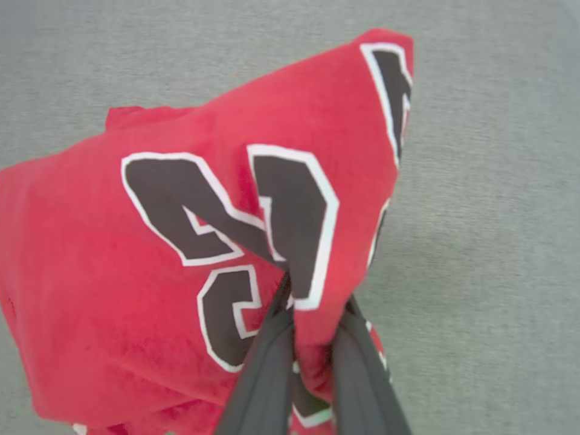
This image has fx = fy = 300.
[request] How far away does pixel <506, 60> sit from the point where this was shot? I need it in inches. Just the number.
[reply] 10
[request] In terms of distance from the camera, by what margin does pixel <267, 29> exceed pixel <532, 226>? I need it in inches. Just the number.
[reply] 2
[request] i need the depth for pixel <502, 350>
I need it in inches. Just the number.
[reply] 7
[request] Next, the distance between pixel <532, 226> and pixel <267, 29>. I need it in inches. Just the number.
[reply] 10
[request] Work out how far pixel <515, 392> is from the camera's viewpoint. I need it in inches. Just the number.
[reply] 7
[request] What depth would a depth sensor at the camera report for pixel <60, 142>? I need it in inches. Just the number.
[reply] 9
